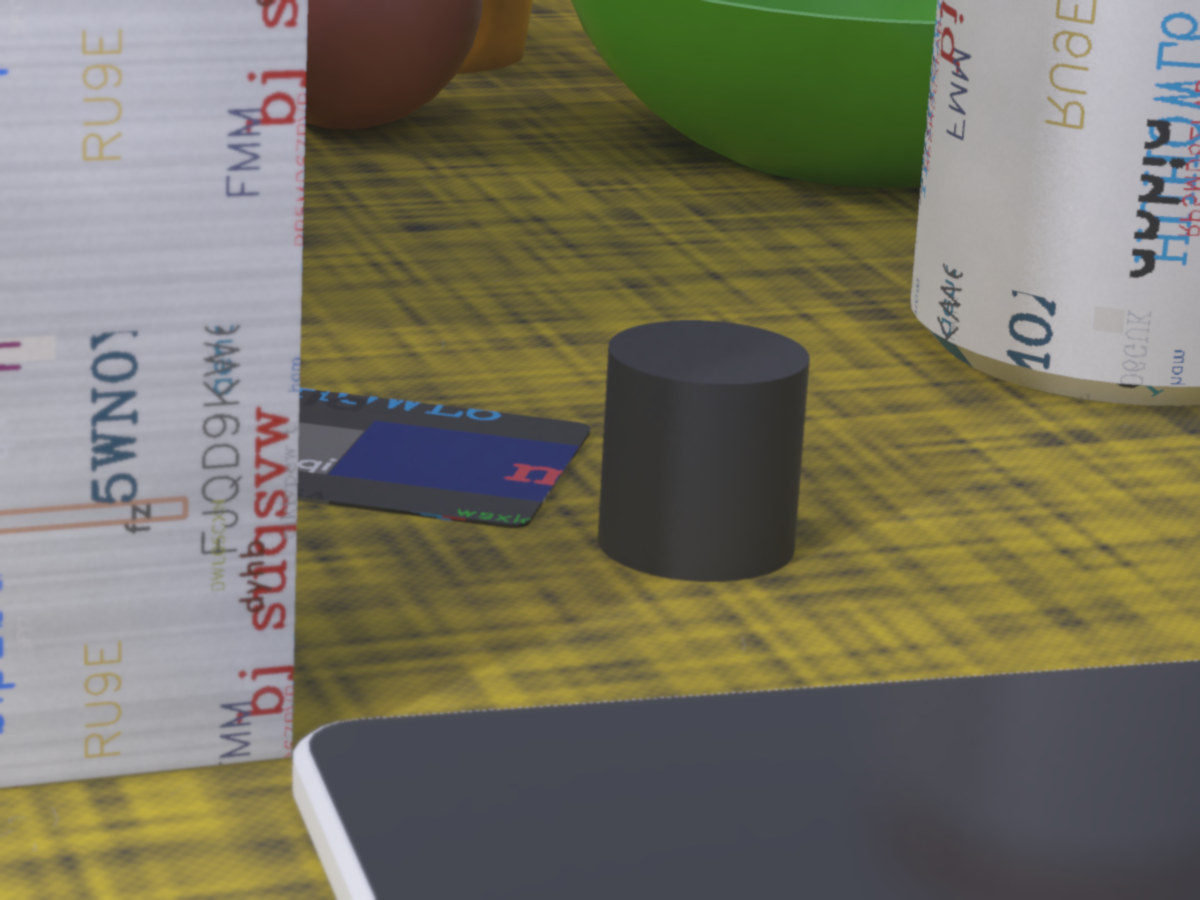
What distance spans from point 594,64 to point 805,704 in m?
0.427

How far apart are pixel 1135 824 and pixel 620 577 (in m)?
0.119

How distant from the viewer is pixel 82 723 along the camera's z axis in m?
0.436

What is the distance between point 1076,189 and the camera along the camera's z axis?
59.8 cm

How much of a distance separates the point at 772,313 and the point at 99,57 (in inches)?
10.73

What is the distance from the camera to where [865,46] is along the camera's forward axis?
702mm

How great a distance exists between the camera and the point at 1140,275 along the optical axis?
60.0 centimetres

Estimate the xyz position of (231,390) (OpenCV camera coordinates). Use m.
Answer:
(-0.049, -0.008, 0.427)

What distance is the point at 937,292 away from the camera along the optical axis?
0.629m

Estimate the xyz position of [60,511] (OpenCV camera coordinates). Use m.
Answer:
(-0.072, 0.008, 0.424)

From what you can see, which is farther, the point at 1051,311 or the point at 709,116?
the point at 709,116

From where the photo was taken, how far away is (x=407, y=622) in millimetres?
498

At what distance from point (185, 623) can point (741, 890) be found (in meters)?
0.088

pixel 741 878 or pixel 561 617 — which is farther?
pixel 561 617

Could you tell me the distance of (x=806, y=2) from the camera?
32.87 inches

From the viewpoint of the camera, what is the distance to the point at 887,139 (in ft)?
2.372
